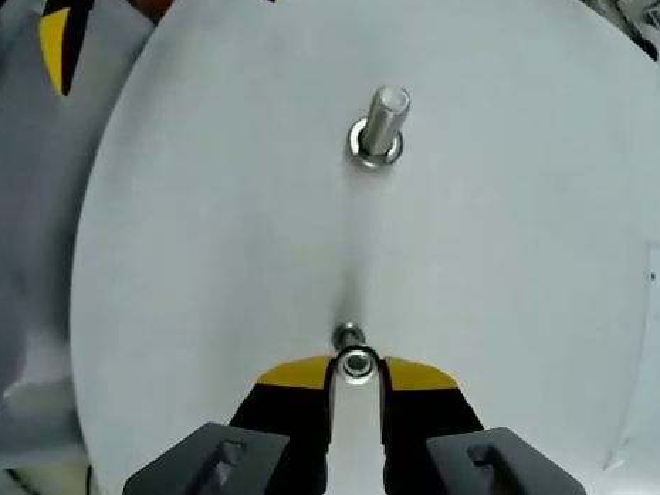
### If you stretched a string from the large upright bolt near (385,115) straight to the spot at pixel (121,278), how long would it be?
A: 0.9 inches B: 8.0 inches C: 1.8 inches D: 3.8 inches
B

### Answer this for the image: the large upright bolt near (385,115) closer to the camera than the spot at pixel (572,412)?
A: No B: Yes
B

### Tell me the distance from the camera to the small washer near (356,365).
A: 16.6 inches B: 4.9 inches C: 2.7 inches D: 9.0 inches
B

### Based on this photo, what's the distance between the spot at pixel (454,353) and the small washer near (356,365)?
A: 1.7 inches B: 2.5 inches C: 5.4 inches D: 3.7 inches
D

### Give me the depth of the spot at pixel (393,236).
A: 7.4 inches B: 28.3 inches C: 55.4 inches D: 14.5 inches
A

### How far apart, point to point, are the spot at pixel (393,236) and the spot at pixel (118,345)?
A: 8.4 inches B: 4.0 inches C: 0.9 inches D: 1.9 inches
A

### Does the gap between the lens and the spot at pixel (490,334) exceed 5 inches?
A: No B: Yes
B

### If you stretched a string from the spot at pixel (286,274) straight to the spot at pixel (490,334), how long would it be?
A: 3.0 inches B: 5.7 inches
B

